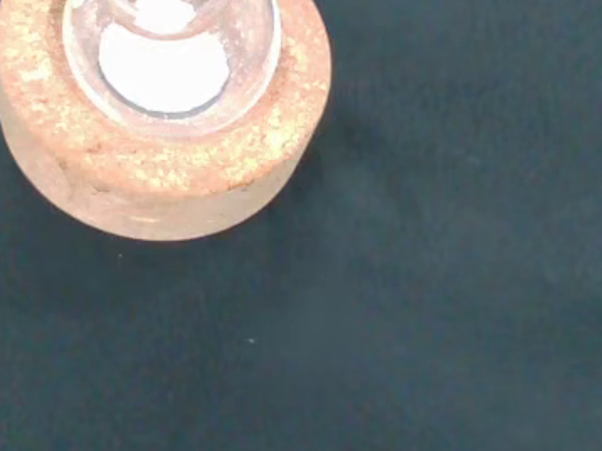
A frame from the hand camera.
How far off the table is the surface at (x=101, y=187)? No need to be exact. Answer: It's 1 inch up.
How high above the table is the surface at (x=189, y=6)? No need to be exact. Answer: Its height is 2 inches.
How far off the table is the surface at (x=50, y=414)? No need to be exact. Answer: Its height is 0 inches.
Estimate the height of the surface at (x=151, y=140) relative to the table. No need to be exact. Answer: It's 1 inch up.
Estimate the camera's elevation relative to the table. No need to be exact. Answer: The camera is at 9 inches.
